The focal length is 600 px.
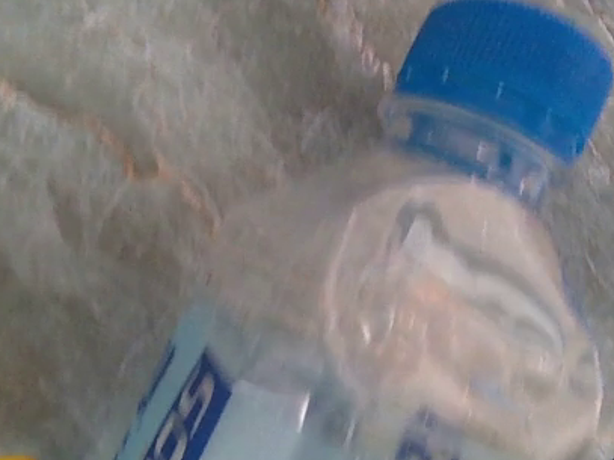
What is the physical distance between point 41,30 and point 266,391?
0.073 m

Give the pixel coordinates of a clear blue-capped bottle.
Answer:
(392, 401)

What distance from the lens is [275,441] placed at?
0.210 ft

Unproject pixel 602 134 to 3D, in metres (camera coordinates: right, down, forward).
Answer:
(0.074, -0.023, 0.148)

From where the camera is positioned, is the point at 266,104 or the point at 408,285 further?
the point at 266,104

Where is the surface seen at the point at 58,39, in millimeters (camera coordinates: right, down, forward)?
(-42, -32, 101)

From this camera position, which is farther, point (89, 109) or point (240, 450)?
point (89, 109)

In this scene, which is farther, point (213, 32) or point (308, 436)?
point (213, 32)

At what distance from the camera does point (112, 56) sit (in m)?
0.104

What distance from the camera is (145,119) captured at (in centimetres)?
10.8

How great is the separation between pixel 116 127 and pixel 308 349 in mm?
61

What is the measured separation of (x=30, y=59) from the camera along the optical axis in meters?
0.100

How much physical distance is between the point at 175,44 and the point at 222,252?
0.128 feet

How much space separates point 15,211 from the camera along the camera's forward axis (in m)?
0.101

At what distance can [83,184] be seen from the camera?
4.13 inches

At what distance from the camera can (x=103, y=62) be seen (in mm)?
104

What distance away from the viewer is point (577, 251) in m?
0.150
